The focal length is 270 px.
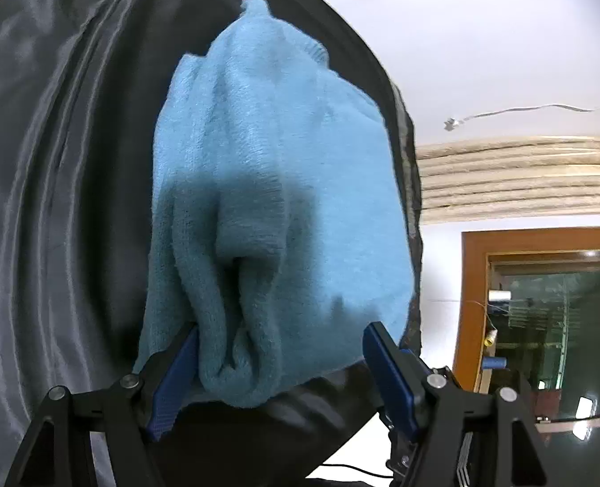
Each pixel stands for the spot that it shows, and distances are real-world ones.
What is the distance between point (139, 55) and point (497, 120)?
1256mm

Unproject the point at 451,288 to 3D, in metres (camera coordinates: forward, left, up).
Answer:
(1.071, -0.673, -0.190)

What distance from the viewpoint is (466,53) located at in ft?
2.014

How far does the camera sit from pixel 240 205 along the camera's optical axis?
100 millimetres

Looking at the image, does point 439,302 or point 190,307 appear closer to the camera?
point 190,307

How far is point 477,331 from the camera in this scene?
928 millimetres

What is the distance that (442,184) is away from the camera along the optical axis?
43.76 inches

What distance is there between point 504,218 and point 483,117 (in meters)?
0.458

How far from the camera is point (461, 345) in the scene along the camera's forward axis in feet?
3.112

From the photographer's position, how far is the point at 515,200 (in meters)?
0.908

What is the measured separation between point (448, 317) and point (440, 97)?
2.975ft

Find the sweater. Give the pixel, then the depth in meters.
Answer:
(270, 200), 0.102 meters

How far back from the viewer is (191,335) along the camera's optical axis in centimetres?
9.2

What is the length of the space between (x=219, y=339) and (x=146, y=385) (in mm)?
37

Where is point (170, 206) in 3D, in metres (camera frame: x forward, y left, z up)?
(0.104, 0.053, 0.016)

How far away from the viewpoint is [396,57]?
2.388 ft

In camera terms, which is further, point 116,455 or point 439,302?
point 439,302

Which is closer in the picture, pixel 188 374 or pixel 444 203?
pixel 188 374

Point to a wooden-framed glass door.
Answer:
(564, 333)
